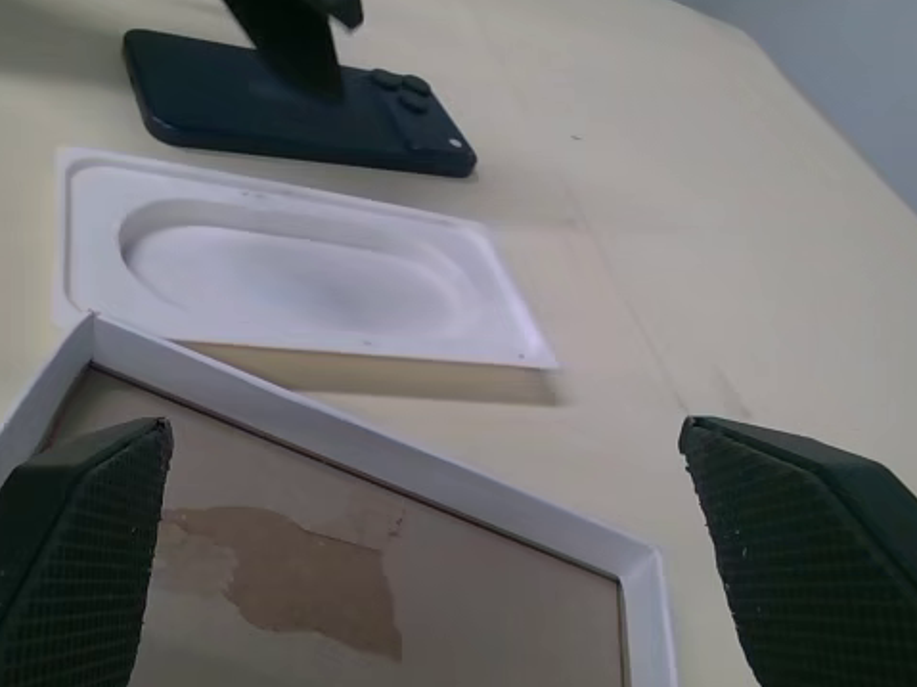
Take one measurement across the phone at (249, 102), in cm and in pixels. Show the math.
Real span ~ 16.1 cm
Endpoints: (133, 83), (464, 138)
Span in the image = sqrt((464 - 133)**2 + (138 - 83)**2) = 336 px
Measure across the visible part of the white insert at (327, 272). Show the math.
Real span ~ 18.1 cm
Endpoints: (60, 235), (521, 299)
Span in the image = sqrt((521 - 60)**2 + (299 - 235)**2) = 465 px
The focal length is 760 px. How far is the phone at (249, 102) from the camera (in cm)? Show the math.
Distance from the camera = focal length * real span / span in the image = 760 * 16.1 / 336 = 36.4 cm
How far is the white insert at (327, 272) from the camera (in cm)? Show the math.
Distance from the camera = focal length * real span / span in the image = 760 * 18.1 / 465 = 29.6 cm
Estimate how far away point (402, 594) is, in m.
0.21
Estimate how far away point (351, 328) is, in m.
0.28
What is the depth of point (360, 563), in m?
0.21
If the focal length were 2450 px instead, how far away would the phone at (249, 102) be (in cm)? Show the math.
Distance from the camera = focal length * real span / span in the image = 2450 * 16.1 / 336 = 117.4 cm
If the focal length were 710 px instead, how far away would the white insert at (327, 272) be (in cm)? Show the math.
Distance from the camera = focal length * real span / span in the image = 710 * 18.1 / 465 = 27.6 cm
